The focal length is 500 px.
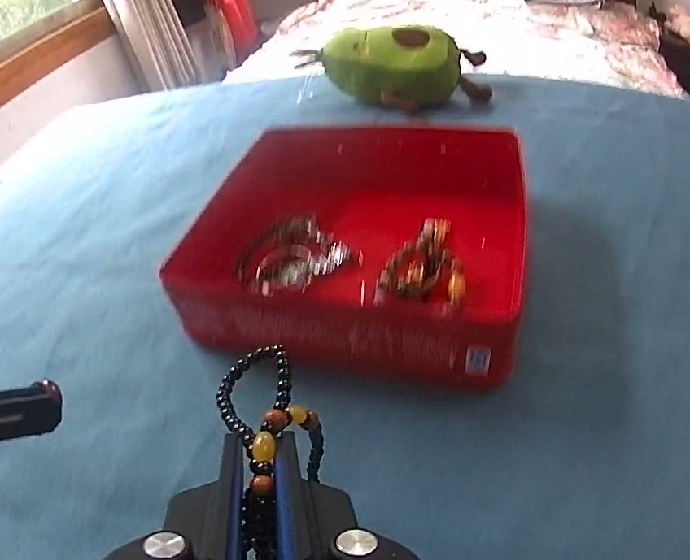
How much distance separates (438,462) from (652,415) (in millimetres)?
152

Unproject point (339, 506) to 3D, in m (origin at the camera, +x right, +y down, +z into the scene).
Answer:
(0.000, 0.044, 0.090)

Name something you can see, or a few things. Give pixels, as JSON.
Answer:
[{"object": "dark beaded necklace", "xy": [257, 384]}]

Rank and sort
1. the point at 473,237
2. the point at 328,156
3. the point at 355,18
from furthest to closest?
1. the point at 355,18
2. the point at 328,156
3. the point at 473,237

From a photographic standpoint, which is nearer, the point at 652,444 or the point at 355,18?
the point at 652,444

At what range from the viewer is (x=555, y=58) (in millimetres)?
1582

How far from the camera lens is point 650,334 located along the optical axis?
1.063ft

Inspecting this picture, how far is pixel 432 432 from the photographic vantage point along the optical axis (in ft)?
0.983

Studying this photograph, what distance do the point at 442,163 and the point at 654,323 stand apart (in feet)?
0.796

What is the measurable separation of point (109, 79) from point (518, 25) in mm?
1760

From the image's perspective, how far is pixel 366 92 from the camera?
0.624 metres

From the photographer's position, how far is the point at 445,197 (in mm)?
475

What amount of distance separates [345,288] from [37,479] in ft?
0.937

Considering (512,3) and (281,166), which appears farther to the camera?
(512,3)

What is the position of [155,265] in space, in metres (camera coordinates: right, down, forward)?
(-0.185, -0.016, 0.464)

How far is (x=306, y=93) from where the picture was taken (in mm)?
723

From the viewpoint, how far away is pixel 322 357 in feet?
1.120

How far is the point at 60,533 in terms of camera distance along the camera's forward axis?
0.870ft
